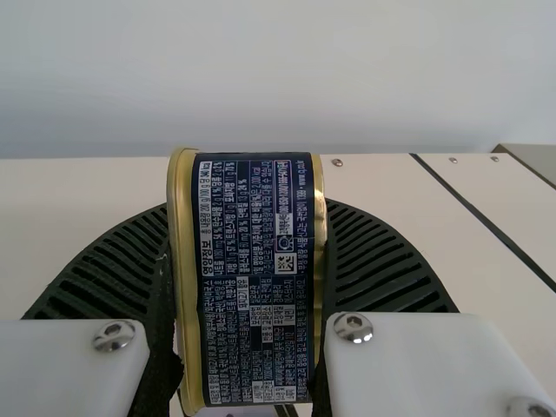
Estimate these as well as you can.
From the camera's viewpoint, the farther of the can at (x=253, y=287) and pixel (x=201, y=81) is pixel (x=201, y=81).
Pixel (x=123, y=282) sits 3 inches from the camera.
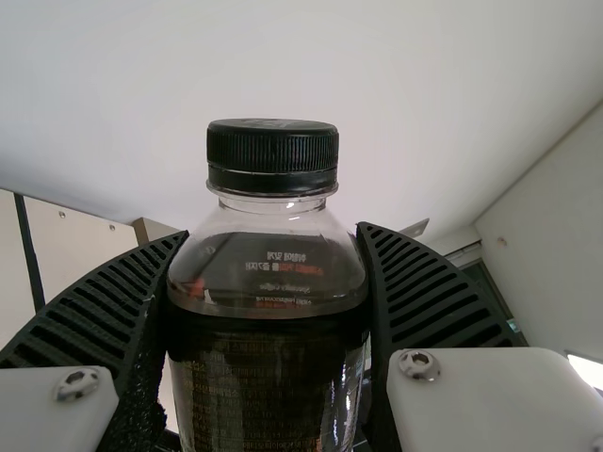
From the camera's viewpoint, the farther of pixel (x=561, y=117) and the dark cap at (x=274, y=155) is pixel (x=561, y=117).
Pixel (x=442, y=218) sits 81 inches from the camera.
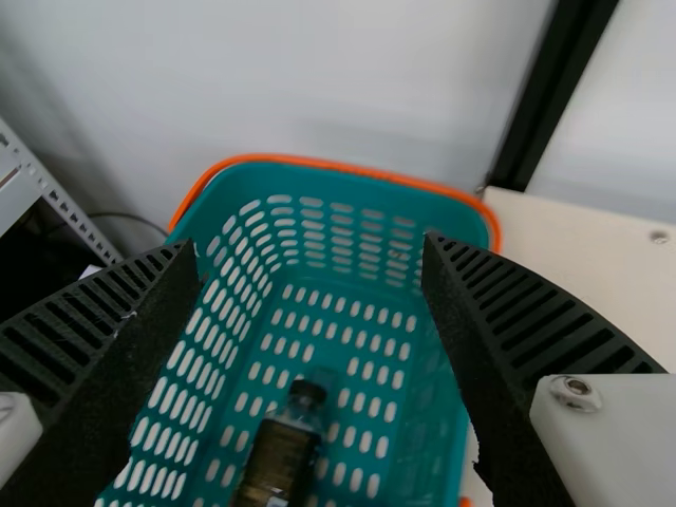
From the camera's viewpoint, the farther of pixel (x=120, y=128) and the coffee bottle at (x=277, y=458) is pixel (x=120, y=128).
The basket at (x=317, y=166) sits 17 inches from the camera.
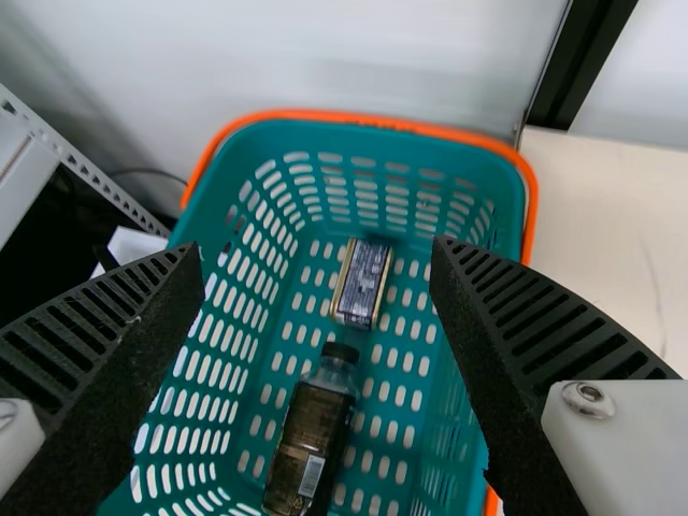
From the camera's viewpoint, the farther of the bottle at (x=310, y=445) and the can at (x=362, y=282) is the can.
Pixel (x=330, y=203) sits 20 inches from the camera.
